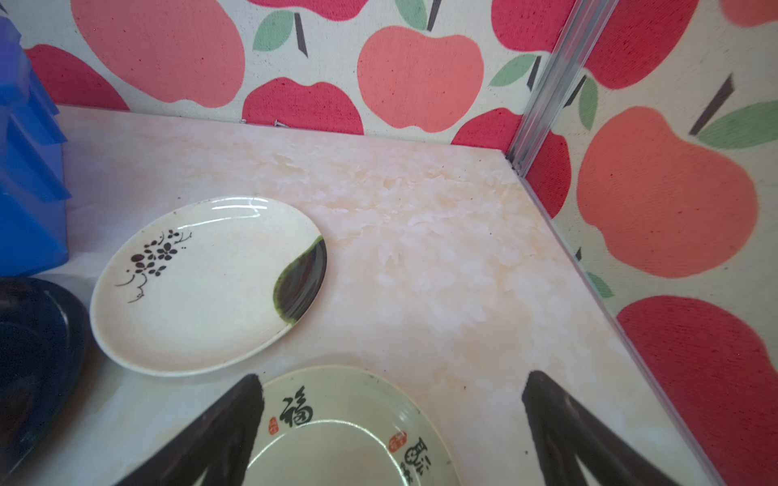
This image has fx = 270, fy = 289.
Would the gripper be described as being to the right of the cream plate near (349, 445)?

Yes

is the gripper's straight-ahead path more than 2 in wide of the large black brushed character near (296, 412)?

Yes

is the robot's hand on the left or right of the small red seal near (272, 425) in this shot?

Right

